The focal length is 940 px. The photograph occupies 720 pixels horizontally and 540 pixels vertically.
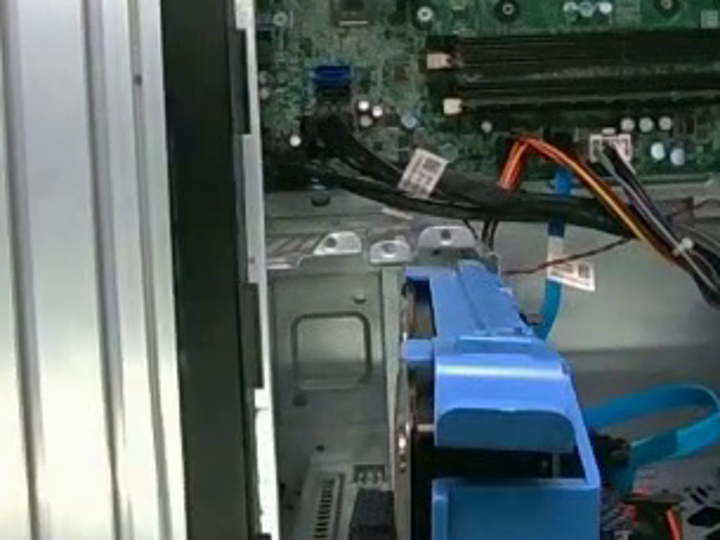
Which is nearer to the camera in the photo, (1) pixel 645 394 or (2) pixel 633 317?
(1) pixel 645 394

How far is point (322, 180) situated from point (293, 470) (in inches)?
5.91

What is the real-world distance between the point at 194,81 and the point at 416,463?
0.179m

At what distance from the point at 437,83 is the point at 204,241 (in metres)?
0.174

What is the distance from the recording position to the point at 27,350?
46.3 cm

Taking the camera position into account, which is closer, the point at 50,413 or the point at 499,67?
the point at 499,67

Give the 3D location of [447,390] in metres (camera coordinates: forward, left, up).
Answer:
(0.120, -0.011, -0.015)

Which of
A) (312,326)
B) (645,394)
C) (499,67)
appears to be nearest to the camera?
(645,394)

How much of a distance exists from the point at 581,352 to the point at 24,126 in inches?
11.37

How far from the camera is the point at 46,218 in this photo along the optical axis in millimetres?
456

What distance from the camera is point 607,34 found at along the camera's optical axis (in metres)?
0.416

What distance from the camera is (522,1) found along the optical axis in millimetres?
421

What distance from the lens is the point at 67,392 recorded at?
18.28 inches

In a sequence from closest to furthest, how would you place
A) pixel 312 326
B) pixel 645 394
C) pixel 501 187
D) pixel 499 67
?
pixel 645 394
pixel 501 187
pixel 499 67
pixel 312 326

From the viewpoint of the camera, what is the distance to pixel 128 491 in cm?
47.1

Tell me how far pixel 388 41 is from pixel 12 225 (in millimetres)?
199

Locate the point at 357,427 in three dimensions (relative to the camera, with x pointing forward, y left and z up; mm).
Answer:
(457, 0, -74)

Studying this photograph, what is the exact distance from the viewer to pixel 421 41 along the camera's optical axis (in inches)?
16.70

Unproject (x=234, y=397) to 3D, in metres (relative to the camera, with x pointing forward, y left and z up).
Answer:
(0.283, 0.036, -0.037)

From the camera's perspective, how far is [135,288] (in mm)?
458

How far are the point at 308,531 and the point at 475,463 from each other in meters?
0.274

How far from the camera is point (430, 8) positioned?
1.386 feet

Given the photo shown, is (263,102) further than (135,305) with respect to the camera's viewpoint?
No
